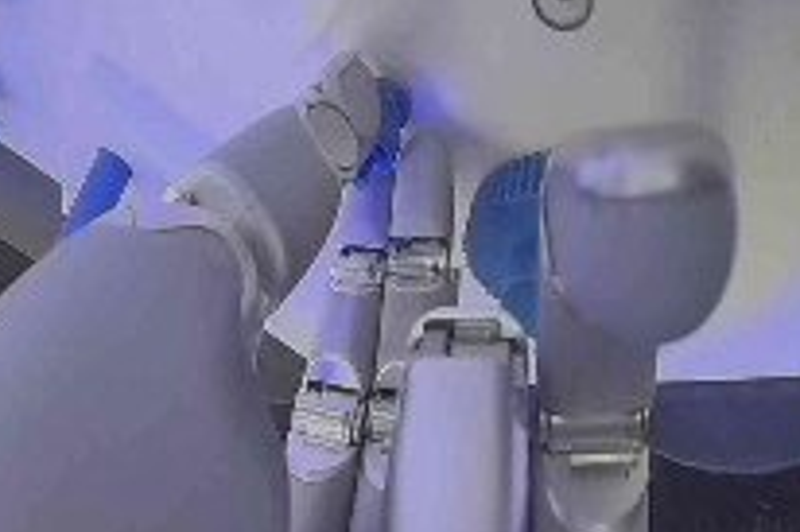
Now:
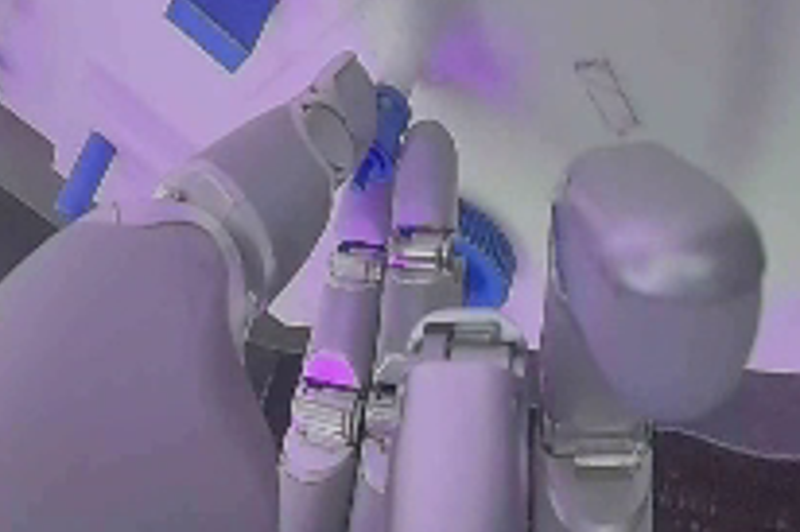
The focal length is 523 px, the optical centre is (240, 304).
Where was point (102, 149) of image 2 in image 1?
[114, 170]
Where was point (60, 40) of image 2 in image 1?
[53, 31]
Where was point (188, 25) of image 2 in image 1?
out of view
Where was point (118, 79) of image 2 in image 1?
[127, 70]
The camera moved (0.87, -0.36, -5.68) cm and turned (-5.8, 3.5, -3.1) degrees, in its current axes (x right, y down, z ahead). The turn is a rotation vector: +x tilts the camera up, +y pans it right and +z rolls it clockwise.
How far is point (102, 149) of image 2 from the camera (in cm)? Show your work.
Same point in image 1: (114, 170)
Lens distortion: too large to triangulate
Estimated depth ~ 24.3 cm
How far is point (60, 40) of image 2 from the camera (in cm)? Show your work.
Same point in image 1: (53, 31)
Lens distortion: too large to triangulate
Estimated depth ~ 21.0 cm
